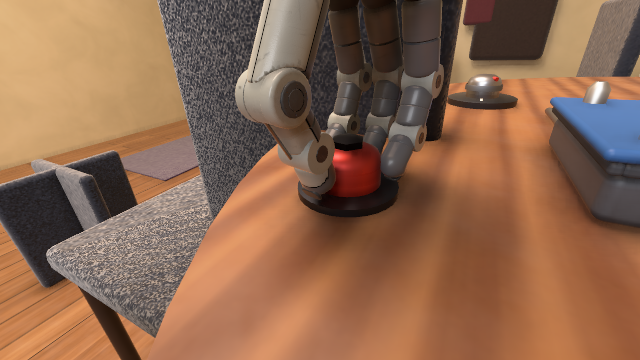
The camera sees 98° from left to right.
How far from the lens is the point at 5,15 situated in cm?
221.9

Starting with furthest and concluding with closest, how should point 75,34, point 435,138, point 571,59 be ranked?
point 75,34 → point 571,59 → point 435,138

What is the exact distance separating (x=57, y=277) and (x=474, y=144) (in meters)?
1.58

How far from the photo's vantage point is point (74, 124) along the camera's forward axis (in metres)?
2.73

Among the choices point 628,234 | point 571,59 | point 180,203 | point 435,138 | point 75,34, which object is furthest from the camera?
point 75,34

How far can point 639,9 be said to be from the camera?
86.7cm

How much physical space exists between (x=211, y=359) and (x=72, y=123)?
3.59 m

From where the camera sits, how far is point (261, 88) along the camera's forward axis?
5.04 inches

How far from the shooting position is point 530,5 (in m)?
2.06

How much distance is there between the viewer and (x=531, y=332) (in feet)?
0.37

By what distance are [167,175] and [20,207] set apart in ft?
3.55

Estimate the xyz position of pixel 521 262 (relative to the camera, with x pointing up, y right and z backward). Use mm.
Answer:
(-44, 106, -146)

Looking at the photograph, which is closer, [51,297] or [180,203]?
[180,203]

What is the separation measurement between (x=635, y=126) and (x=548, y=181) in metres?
0.06

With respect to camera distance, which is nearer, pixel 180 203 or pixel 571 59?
pixel 180 203

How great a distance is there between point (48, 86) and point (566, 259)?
3623 millimetres

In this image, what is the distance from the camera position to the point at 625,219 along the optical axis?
0.540ft

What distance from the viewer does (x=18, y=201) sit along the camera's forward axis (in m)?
1.01

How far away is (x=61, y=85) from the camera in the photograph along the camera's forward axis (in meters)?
2.59

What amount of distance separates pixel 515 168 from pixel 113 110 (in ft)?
12.27

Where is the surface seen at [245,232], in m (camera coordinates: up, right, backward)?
(-0.034, -0.048, -0.179)

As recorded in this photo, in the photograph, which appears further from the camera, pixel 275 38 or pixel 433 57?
pixel 433 57

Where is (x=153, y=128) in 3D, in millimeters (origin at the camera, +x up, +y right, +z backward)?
(633, -2046, -3410)
